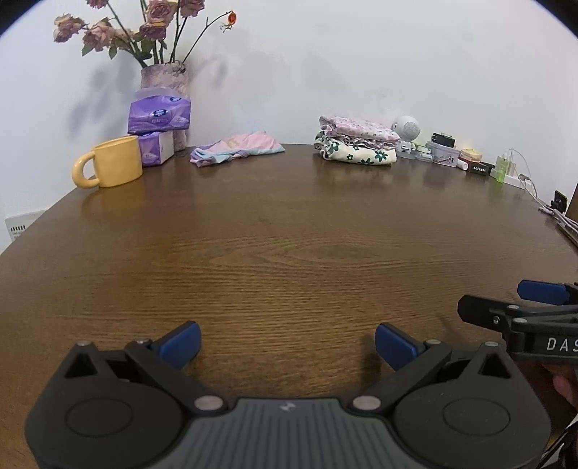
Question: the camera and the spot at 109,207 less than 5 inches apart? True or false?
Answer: false

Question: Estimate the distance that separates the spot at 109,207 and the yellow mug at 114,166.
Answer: 4.8 inches

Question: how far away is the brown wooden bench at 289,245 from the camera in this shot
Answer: 9.8 inches

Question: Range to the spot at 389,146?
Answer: 21.5 inches

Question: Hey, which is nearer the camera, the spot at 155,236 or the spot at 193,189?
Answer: the spot at 155,236

